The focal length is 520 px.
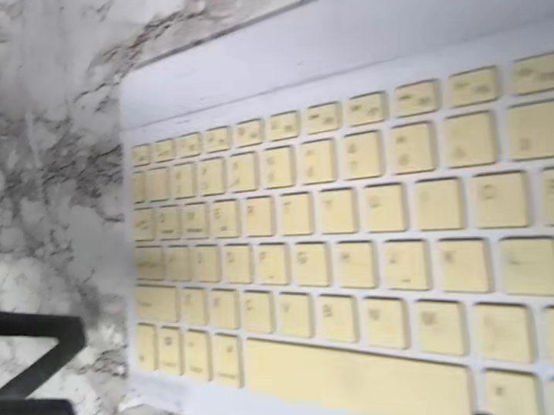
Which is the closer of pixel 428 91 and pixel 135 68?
pixel 428 91

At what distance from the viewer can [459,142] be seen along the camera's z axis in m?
0.173

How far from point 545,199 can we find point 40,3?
1.045ft

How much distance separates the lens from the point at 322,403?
0.666 ft

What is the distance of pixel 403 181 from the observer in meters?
0.186

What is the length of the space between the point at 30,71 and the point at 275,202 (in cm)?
22.4

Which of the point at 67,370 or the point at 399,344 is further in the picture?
the point at 67,370

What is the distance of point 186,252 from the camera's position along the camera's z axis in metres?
0.244

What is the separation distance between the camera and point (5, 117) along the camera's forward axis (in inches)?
14.01

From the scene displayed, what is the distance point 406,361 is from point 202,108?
5.14 inches

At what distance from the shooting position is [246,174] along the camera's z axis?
22.3cm

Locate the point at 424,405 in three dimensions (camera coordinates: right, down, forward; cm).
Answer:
(4.5, 5.8, 18.1)

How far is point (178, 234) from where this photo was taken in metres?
0.247

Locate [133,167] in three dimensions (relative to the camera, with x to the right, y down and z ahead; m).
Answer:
(-0.078, -0.020, 0.268)

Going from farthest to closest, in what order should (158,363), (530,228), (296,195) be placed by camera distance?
(158,363), (296,195), (530,228)

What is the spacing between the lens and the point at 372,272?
191mm

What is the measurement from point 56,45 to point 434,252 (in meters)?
0.261

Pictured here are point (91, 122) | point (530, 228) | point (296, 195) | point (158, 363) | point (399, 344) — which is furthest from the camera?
point (91, 122)

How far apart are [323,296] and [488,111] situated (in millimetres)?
83

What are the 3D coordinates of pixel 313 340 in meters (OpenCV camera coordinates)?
(0.012, 0.046, 0.205)

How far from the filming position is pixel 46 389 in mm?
317

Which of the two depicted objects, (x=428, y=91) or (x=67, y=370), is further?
(x=67, y=370)

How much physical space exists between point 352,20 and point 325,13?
0.041 ft
